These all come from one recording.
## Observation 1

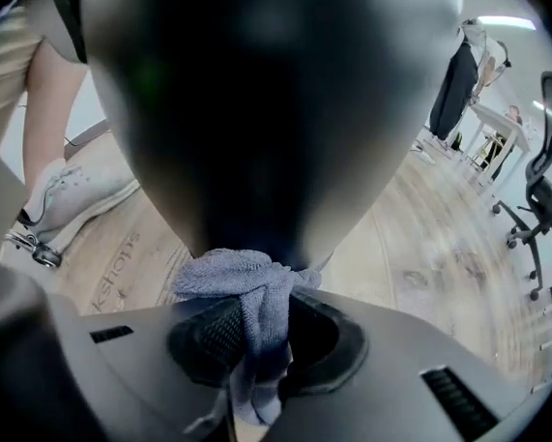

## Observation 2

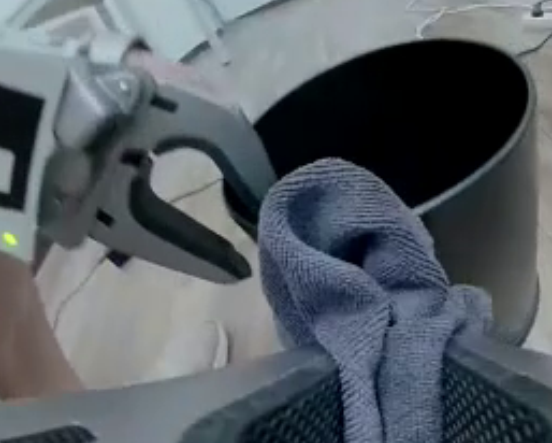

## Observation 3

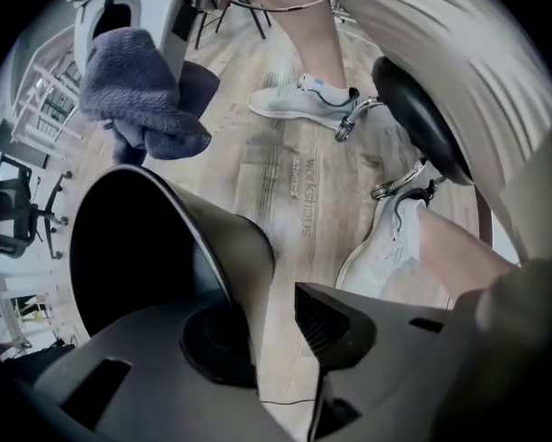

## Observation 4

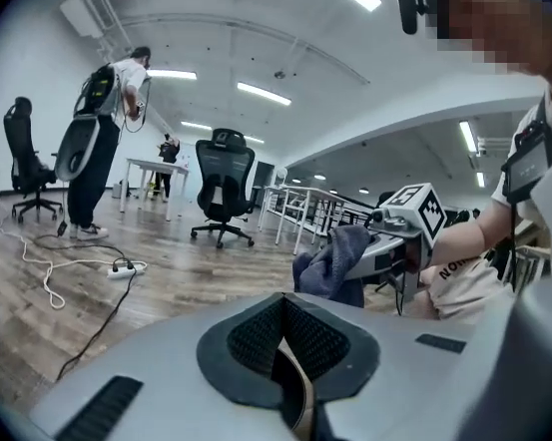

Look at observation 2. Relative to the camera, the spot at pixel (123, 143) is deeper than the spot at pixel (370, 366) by three inches.
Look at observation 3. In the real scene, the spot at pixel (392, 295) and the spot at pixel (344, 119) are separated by nineteen inches, point to point.
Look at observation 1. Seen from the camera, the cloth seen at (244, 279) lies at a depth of three inches.
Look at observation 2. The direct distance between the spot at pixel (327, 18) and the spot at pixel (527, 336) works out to seventy-five inches.
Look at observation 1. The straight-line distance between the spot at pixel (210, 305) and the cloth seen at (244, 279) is one inch.
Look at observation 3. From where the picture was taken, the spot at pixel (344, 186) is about twelve inches away.
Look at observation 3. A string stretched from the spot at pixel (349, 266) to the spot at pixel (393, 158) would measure fourteen inches.
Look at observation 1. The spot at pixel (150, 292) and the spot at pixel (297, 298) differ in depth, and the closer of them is the spot at pixel (297, 298).
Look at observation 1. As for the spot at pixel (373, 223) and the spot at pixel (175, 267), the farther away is the spot at pixel (373, 223).
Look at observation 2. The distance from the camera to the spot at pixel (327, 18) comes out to sixty-six inches.
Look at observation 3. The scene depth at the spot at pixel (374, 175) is twelve inches.
